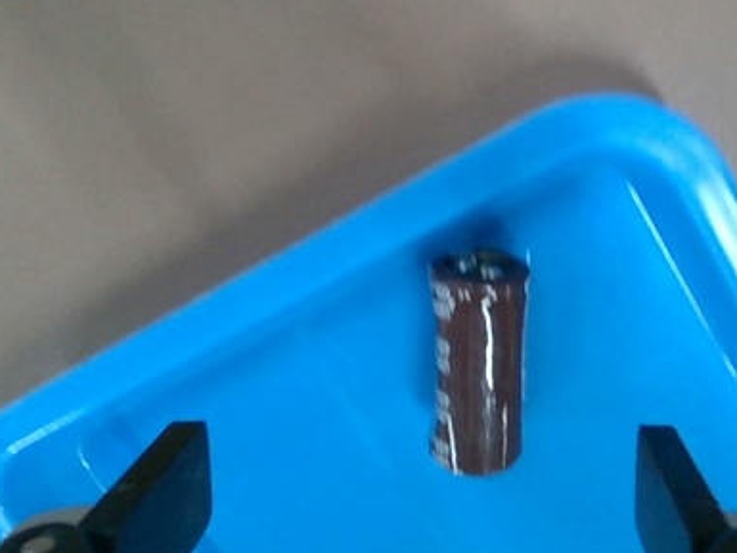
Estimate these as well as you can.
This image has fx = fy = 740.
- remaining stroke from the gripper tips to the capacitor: 5 cm
